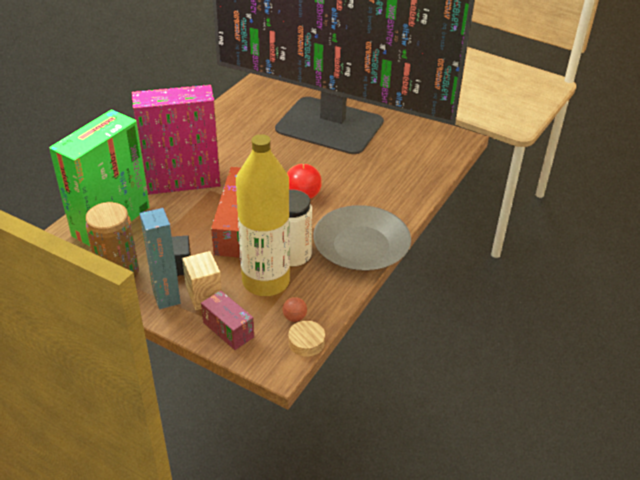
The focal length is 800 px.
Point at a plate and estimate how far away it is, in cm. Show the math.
Location: (362, 237)
Edge pixels: (313, 237), (410, 237)
Size in pixels = 410 - 313 = 97 px
Actual size ~ 18.7 cm
Depth = focal length * actual size / size in pixels = 800 * 18.7 / 97 = 154.2 cm
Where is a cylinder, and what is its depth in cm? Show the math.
Location: (306, 338)
Edge pixels: (288, 338), (324, 338)
Size in pixels = 324 - 288 = 36 px
Actual size ~ 6.1 cm
Depth = focal length * actual size / size in pixels = 800 * 6.1 / 36 = 135.6 cm
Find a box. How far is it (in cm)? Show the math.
Location: (160, 257)
Edge pixels: (148, 260), (173, 256)
Size in pixels = sqrt((173 - 148)**2 + (260 - 256)**2) = 25 px
Actual size ~ 4.1 cm
Depth = focal length * actual size / size in pixels = 800 * 4.1 / 25 = 131.2 cm
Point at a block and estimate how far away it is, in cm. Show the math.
Location: (201, 277)
Edge pixels: (196, 255), (207, 298)
Size in pixels = sqrt((207 - 196)**2 + (298 - 255)**2) = 44 px
Actual size ~ 7.7 cm
Depth = focal length * actual size / size in pixels = 800 * 7.7 / 44 = 140.0 cm
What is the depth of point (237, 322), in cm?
132.7
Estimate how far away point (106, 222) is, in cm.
137.3
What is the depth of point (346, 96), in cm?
178.9
